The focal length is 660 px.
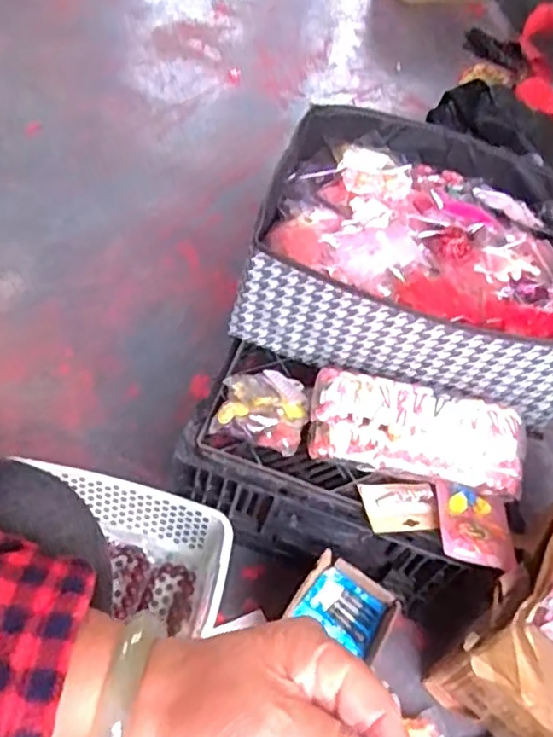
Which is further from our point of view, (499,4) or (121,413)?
(499,4)

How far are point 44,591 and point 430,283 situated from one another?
1.845ft

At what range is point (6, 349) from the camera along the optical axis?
100.6 cm

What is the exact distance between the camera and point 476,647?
64.2 centimetres

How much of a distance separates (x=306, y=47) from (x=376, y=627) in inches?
61.14

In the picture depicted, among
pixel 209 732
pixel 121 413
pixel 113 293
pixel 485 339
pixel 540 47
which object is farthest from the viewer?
pixel 540 47

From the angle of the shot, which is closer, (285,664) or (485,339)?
(285,664)

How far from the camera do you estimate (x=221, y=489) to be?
75.7cm

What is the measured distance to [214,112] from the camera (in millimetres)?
1518

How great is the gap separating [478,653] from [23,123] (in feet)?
4.247

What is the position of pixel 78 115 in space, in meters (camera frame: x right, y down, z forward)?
(-0.425, -0.543, 1.408)

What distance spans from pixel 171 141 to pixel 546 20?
126.6 cm

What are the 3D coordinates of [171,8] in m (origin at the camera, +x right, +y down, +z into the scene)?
(-0.291, -0.992, 1.803)

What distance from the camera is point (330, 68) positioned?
1742 millimetres

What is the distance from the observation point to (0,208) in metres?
1.215

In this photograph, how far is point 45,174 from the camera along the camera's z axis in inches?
52.55

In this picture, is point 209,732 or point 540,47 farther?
point 540,47

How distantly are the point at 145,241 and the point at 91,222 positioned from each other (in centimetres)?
10.9

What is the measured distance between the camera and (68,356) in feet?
3.353

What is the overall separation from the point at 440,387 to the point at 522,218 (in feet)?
0.867

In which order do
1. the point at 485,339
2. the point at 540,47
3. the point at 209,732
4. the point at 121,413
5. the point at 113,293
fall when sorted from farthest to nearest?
the point at 540,47
the point at 113,293
the point at 121,413
the point at 485,339
the point at 209,732

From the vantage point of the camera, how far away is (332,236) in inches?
29.01

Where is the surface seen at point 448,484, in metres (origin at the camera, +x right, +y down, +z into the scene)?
(0.191, 0.129, 0.743)
